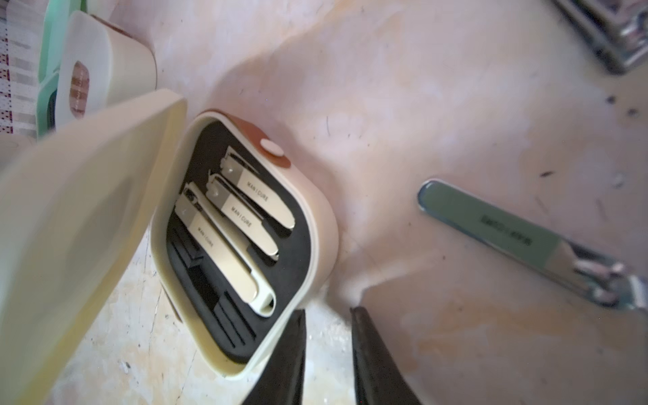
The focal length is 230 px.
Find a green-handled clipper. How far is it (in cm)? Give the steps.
Location: (590, 266)
Edges: (527, 265), (544, 228)
Span in the image = √((544 − 527)² + (265 − 228)²) = 41 px
Physical span ≈ 1.2 cm
Depth = focal length × physical span ÷ span in the image = 230 × 1.2 ÷ 41 = 6.7 cm
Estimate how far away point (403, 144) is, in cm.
9.2
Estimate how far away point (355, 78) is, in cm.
10.1
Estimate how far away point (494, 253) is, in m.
0.078
